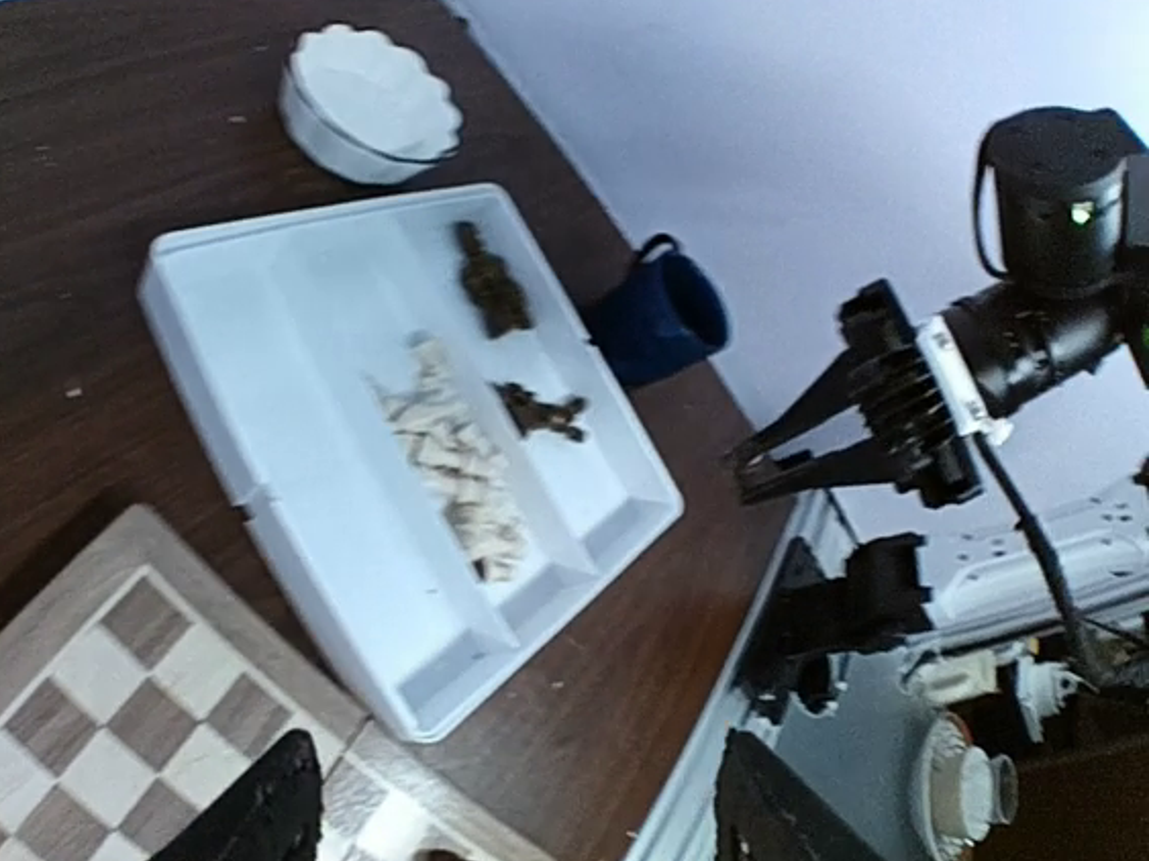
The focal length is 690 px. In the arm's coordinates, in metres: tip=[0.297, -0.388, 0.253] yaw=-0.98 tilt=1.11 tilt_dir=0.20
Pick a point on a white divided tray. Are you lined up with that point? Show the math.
White divided tray: pixel (280, 313)
Spot straight below the gripper: (198, 757)
Gap right in the image ≈ 0.002 m
Gap up in the image ≈ 0.240 m
Image right, in the arm's axes = (cos(yaw), sin(yaw)) = (cos(-0.98), sin(-0.98)) = (0.557, -0.830)
Image up, in the arm's axes = (-sin(yaw), cos(yaw)) = (0.830, 0.557)
Move = gap right × image right + gap up × image up = 0.002 × (0.557, -0.830) + 0.240 × (0.830, 0.557) = (0.200, 0.132) m
Target = tip + move = (0.297, -0.388) + (0.200, 0.132) = (0.497, -0.256) m
Distance to move = √(0.200² + 0.132²) = 0.240 m
Lined up (within 0.02 m)? 0.240 ≥ 0.02, so no
